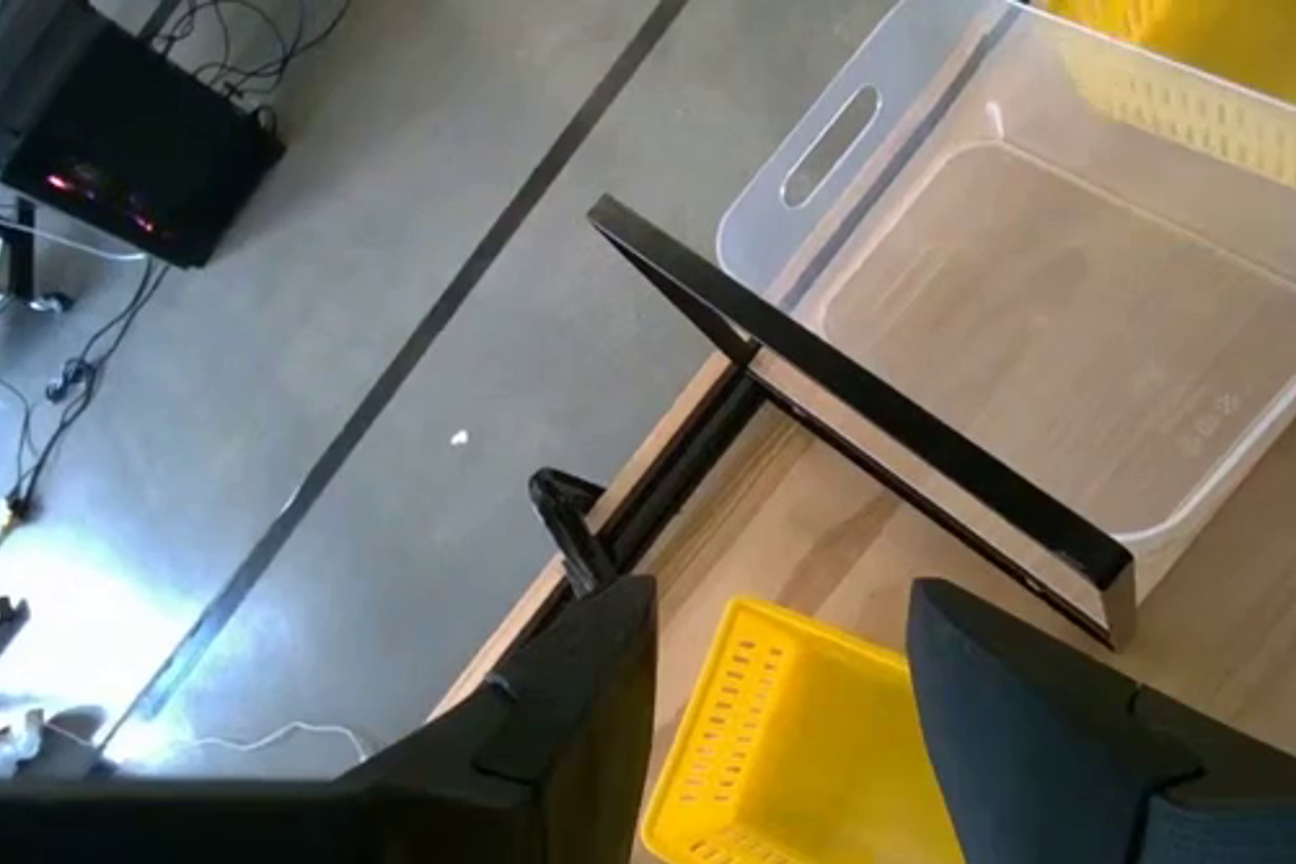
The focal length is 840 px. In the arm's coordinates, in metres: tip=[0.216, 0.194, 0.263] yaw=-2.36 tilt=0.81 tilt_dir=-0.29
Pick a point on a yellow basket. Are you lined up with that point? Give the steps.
Yellow basket: pixel (800, 818)
Going straight down, the gripper lands at: (1059, 723)
Error right in the image ≈ -0.118 m
Error up in the image ≈ -0.038 m
Image right, in the arm's axes = (cos(yaw), sin(yaw)) = (cos(-2.36), sin(-2.36)) = (-0.710, -0.704)
Image up, in the arm's axes = (-sin(yaw), cos(yaw)) = (0.704, -0.710)
Move = error right × image right + error up × image up = -0.118 × (-0.710, -0.704) + (-0.038) × (0.704, -0.710) = (0.057, 0.110) m
Target = tip + move = (0.216, 0.194) + (0.057, 0.110) = (0.273, 0.304) m
Length of the move = √(0.057² + 0.110²) = 0.124 m
Lined up (within 0.02 m)? 0.124 ≥ 0.02, so no
